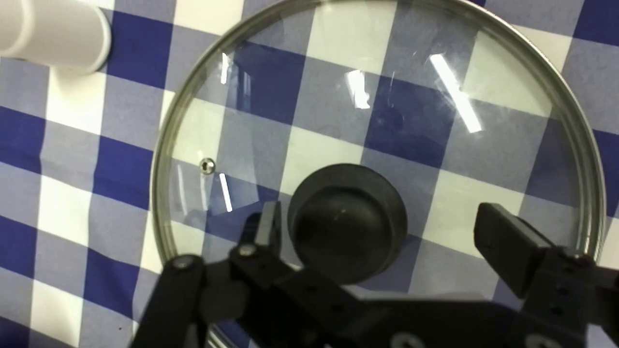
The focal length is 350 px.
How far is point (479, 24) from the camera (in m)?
0.18
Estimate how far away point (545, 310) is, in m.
0.08
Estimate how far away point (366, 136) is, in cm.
19.9
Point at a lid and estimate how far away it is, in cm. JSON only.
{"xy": [405, 88], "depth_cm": 19.1}
